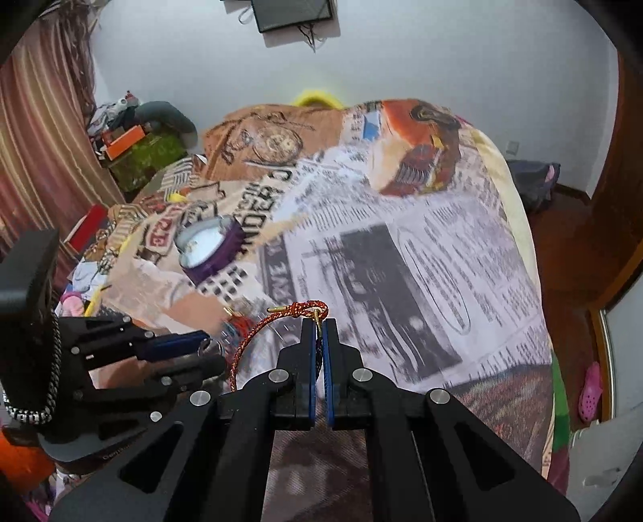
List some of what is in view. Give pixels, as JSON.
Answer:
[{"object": "dark screen", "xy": [295, 14]}, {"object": "pink shoe", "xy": [591, 392]}, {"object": "striped curtain", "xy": [36, 140]}]

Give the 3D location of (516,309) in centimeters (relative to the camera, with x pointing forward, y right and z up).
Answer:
(16.7, 18.4, -4.0)

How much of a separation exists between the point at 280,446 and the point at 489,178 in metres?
0.482

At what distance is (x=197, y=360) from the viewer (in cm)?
14.2

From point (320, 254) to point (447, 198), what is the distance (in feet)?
0.645

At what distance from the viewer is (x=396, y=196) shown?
1.065 ft

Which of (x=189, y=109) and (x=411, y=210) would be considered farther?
(x=189, y=109)

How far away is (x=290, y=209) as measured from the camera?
34.9cm

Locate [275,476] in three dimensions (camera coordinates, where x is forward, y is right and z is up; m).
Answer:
(0.103, -0.022, -0.121)

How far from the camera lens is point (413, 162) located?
419mm

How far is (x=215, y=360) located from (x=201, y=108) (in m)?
1.738

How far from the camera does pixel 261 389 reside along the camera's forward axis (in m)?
0.071

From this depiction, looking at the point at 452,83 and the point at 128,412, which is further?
the point at 452,83

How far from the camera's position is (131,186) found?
1369mm

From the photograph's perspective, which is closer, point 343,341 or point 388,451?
point 388,451

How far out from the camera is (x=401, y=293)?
210 mm

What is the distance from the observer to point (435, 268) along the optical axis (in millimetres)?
220

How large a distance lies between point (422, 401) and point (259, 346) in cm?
13.9
